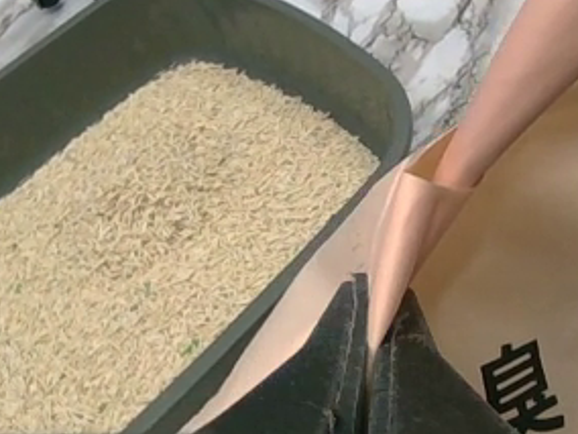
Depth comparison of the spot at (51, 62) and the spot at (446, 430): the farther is the spot at (51, 62).
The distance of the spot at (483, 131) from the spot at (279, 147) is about 0.352 m.
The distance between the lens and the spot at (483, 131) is 0.120 m.
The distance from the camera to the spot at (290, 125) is 0.478 m.
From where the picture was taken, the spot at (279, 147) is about 0.469 m away.
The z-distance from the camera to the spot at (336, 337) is 0.117 m.
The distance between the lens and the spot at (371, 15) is 0.521 m.
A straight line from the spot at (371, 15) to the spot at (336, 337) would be 0.433 m long.
